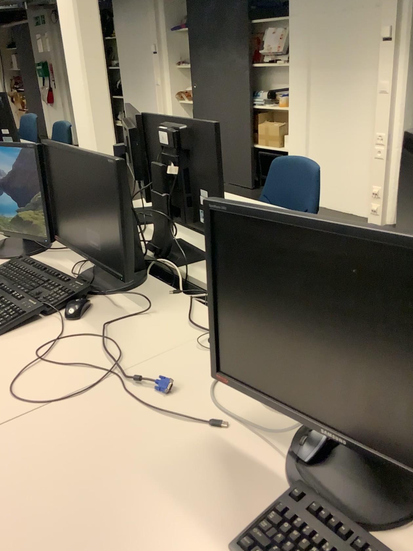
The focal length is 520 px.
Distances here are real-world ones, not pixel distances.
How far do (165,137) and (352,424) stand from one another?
136cm

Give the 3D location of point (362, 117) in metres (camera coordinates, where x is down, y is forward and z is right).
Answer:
(-1.30, 4.25, 1.28)

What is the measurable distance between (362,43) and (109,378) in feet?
12.3

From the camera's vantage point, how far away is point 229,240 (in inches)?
35.6

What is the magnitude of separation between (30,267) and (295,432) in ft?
3.95

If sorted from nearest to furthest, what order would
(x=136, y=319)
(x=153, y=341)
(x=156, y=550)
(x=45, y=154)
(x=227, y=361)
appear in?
(x=156, y=550) → (x=227, y=361) → (x=153, y=341) → (x=136, y=319) → (x=45, y=154)

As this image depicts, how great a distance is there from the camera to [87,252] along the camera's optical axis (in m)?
1.68

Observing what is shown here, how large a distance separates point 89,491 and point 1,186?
143 cm

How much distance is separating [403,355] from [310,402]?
0.21 metres

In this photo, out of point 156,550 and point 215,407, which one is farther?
point 215,407

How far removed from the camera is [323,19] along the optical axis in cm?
429

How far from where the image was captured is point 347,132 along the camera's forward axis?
4419 mm

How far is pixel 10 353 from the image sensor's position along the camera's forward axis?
138 cm

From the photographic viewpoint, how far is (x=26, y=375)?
1.28 m

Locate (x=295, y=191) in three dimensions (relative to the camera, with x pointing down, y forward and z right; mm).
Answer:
(-410, 2528, 437)

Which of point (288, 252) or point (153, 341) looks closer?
point (288, 252)

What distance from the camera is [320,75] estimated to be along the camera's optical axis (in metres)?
4.48

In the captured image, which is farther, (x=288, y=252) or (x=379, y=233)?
(x=288, y=252)

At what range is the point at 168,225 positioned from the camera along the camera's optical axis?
7.08 feet

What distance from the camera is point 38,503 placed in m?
0.92

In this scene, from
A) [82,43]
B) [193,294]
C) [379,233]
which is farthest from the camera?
[82,43]

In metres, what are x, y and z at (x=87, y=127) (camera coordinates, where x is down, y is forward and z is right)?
(-0.97, 3.38, -0.78)

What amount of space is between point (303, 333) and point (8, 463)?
62 cm
